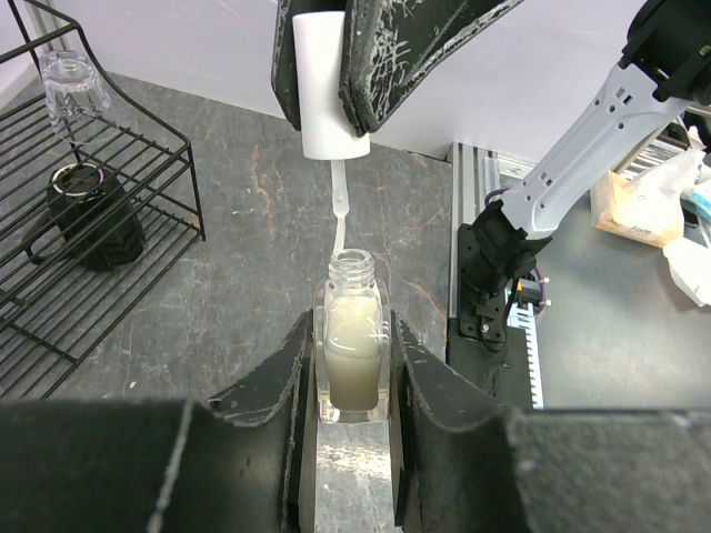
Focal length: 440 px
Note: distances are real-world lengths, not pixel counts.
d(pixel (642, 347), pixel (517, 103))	441 mm.
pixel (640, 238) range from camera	752 mm.
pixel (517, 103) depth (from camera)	746 mm.
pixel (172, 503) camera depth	36 mm.
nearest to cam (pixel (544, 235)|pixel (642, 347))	Pixel (544, 235).
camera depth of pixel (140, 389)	467 mm.
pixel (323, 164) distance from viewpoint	720 mm.
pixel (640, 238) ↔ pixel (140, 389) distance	800 mm.
